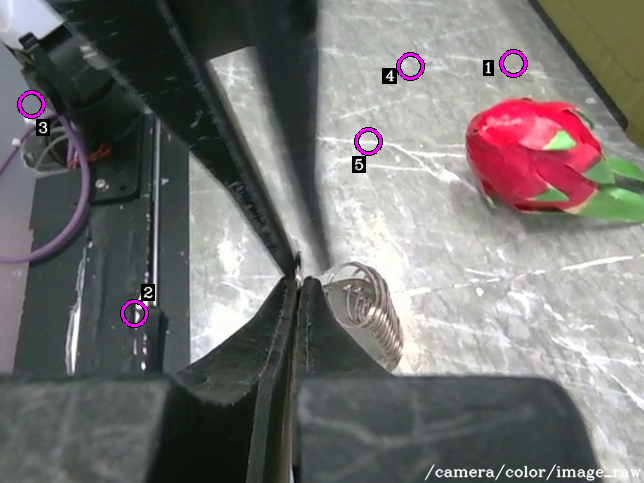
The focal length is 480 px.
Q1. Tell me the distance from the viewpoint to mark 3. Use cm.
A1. 56.2

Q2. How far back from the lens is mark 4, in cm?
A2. 54.7

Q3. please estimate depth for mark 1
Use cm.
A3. 53.7

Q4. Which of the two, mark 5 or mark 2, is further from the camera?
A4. mark 5

